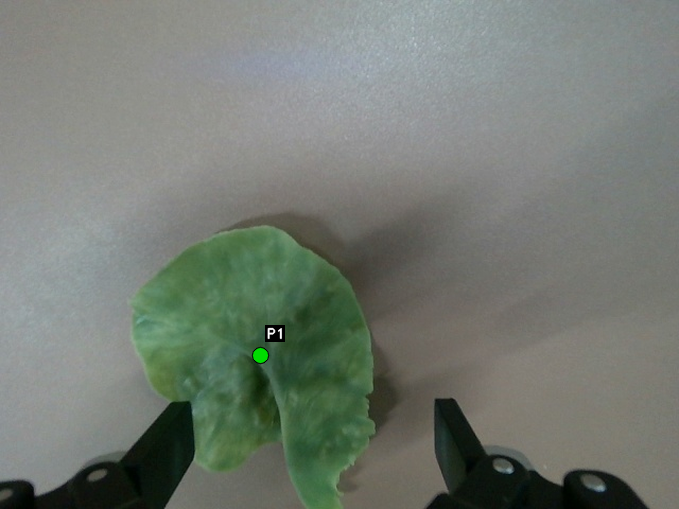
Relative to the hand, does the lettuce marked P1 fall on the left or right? Left
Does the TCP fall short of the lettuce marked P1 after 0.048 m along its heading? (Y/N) N
